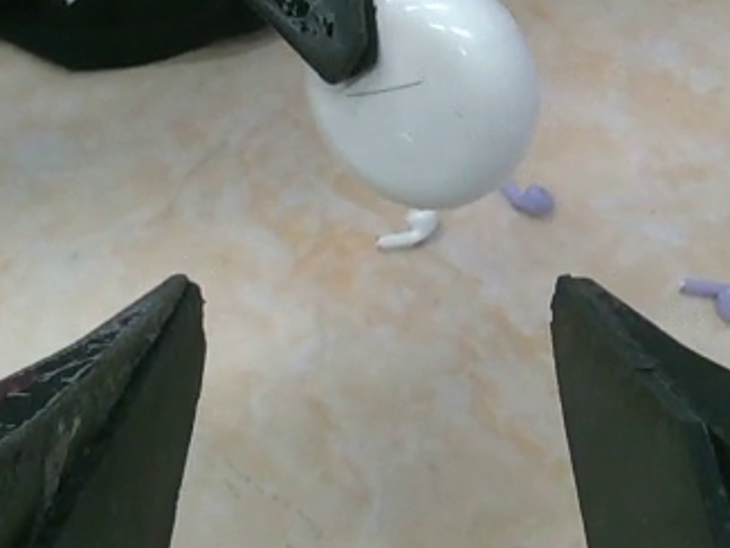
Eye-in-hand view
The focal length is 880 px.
pixel (236, 158) depth from viewpoint: 0.454 m.
d(pixel (236, 158), pixel (468, 113)): 0.310 m.
depth of pixel (162, 59): 0.494 m.
pixel (77, 380) camera depth: 0.102 m.
closest between pixel (641, 187) and pixel (528, 95): Pixel (528, 95).
